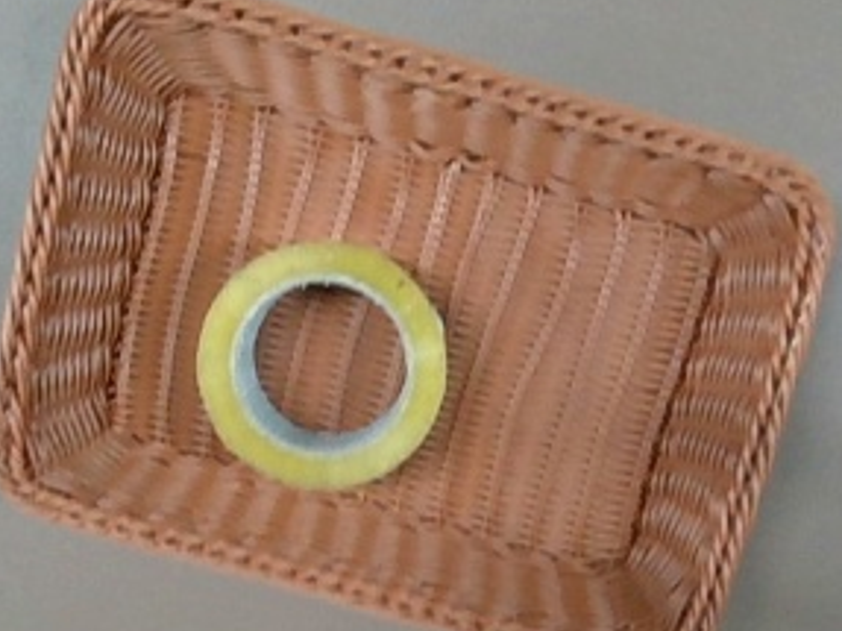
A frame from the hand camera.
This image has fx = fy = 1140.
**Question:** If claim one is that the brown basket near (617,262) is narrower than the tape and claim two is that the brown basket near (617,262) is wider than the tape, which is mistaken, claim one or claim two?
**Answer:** Claim one

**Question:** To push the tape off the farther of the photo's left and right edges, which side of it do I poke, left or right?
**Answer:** Left

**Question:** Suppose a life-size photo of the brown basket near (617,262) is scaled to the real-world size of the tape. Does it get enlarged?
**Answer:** No

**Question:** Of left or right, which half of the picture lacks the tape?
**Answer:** Right

